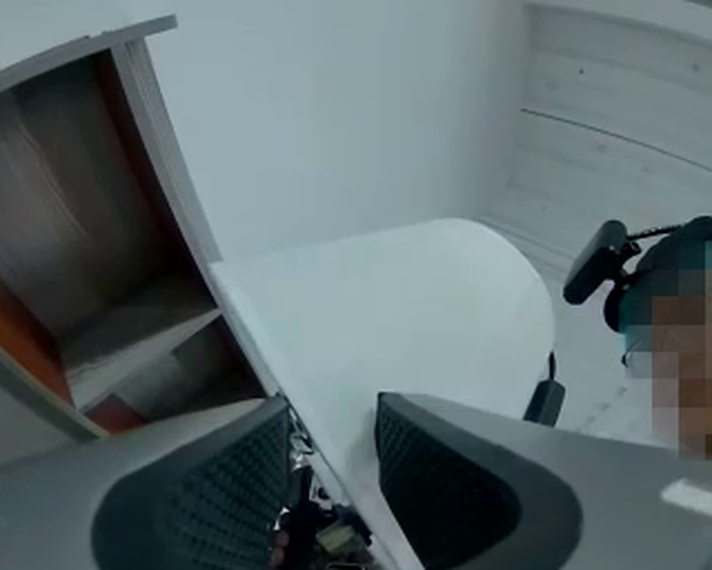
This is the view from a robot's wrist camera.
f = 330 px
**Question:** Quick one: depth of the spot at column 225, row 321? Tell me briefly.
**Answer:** Depth: 44.4 cm.

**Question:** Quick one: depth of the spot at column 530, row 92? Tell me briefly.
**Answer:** Depth: 130.2 cm.

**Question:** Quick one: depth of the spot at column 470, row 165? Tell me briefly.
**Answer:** Depth: 117.5 cm.

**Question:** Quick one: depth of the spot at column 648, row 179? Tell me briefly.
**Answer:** Depth: 119.4 cm.

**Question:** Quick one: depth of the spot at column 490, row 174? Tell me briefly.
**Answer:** Depth: 138.8 cm.

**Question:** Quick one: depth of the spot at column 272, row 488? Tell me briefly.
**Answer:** Depth: 9.9 cm.

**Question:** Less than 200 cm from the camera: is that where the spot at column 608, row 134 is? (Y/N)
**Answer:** Y.

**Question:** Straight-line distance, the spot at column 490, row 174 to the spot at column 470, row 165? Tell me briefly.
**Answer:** Around 27.5 cm, point to point.

